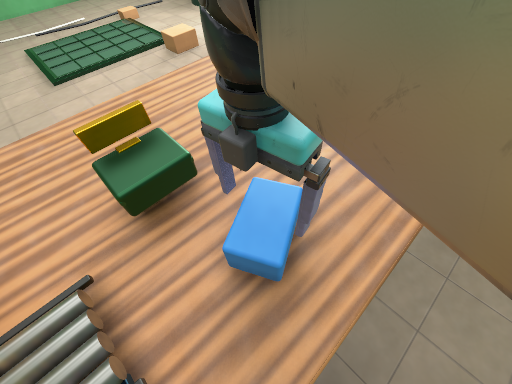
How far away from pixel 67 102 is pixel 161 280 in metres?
2.55

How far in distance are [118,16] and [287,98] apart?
4.86 metres

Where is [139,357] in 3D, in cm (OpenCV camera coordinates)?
(-17.6, 24.9, 35.4)

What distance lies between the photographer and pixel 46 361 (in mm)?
308

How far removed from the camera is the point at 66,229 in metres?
0.50

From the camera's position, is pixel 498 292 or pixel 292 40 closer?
pixel 292 40

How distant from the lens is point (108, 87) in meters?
2.29

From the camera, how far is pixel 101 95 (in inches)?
86.97

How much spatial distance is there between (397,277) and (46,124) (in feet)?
9.02

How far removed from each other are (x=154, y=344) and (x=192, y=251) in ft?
0.51

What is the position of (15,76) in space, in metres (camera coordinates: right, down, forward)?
(-2.607, -1.252, 2.546)

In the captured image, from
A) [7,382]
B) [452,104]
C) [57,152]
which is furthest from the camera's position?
[57,152]

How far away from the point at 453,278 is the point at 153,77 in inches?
109.96

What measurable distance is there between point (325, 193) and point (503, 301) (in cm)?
113.2

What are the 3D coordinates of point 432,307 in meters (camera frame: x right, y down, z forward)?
(0.757, 0.495, 1.007)

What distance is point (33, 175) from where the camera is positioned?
0.60 meters

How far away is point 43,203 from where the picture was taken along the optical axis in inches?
21.36

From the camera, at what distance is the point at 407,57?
36mm

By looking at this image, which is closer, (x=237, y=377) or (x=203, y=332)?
(x=237, y=377)

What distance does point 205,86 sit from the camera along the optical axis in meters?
0.81

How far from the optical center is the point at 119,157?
467 mm

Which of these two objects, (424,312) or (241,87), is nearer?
(241,87)

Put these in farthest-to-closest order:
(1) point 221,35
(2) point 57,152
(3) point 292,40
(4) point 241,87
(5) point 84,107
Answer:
(5) point 84,107, (2) point 57,152, (4) point 241,87, (1) point 221,35, (3) point 292,40
